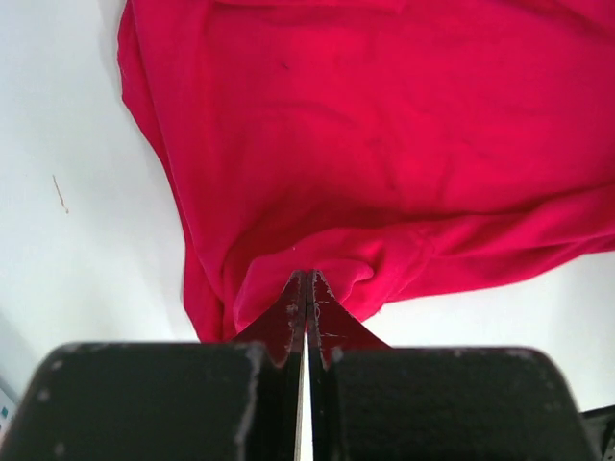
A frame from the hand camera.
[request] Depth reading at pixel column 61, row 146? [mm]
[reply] About 220 mm.
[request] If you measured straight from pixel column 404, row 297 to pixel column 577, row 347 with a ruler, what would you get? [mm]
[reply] About 224 mm.
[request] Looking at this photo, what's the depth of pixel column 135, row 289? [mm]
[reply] About 264 mm.
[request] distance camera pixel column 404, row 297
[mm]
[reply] About 296 mm.
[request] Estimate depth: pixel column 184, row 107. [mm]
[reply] About 211 mm.
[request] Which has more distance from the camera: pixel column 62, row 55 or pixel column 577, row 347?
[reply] Pixel column 577, row 347.
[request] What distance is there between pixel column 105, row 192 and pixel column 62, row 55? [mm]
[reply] About 79 mm.
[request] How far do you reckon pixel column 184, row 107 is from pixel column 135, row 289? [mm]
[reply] About 134 mm.
